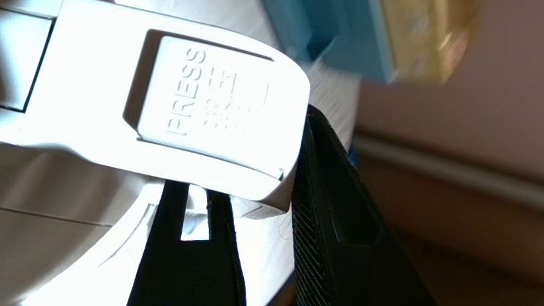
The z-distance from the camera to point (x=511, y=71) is 0.61 m.
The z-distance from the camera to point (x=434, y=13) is 0.41 m.
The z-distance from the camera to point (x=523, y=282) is 0.96 m.
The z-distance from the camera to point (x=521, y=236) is 0.85 m.
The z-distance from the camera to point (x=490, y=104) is 0.69 m.
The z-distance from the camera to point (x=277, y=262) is 0.54 m.
